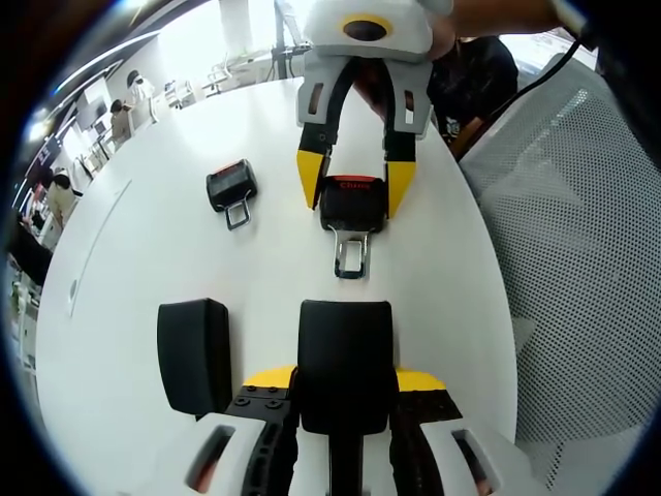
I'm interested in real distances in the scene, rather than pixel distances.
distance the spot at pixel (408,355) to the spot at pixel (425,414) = 6.3 centimeters
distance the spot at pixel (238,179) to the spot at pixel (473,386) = 24.9 centimeters
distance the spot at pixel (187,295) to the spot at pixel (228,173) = 11.6 centimeters
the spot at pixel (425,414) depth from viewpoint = 6.0 centimeters
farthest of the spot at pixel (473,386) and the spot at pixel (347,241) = the spot at pixel (347,241)
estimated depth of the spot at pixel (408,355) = 12.3 centimeters
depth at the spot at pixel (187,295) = 14.0 centimeters
